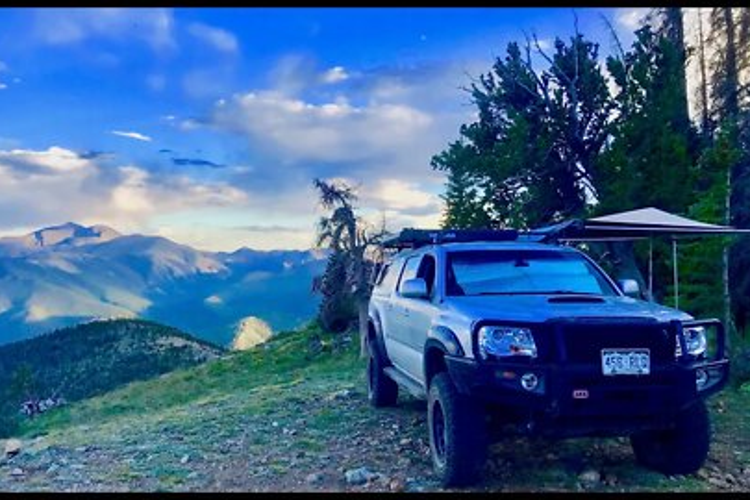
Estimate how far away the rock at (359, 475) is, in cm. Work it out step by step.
Endpoints: (344, 479), (377, 474)
Actual size: about 27.3 cm
Size in the image = sqrt((377 - 344)^2 + (479 - 474)^2) = 33 px
Focal length: about 800 px
Distance = focal length * actual size / size in the image = 800 * 27.3 / 33 = 661.8 cm
